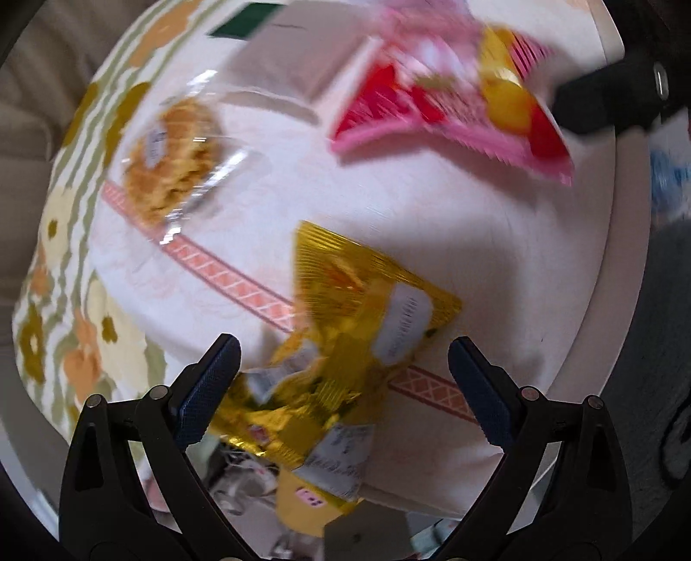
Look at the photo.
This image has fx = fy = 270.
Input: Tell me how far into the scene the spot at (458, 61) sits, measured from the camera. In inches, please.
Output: It's roughly 3.1 inches from the lens.
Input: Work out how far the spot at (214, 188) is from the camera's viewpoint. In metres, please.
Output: It's roughly 0.152 metres from the lens.
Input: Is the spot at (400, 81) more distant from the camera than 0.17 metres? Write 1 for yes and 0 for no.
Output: 0
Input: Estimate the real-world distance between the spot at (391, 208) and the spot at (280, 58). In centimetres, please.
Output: ~11.0 centimetres
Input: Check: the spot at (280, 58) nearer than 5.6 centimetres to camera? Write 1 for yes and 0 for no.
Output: 0
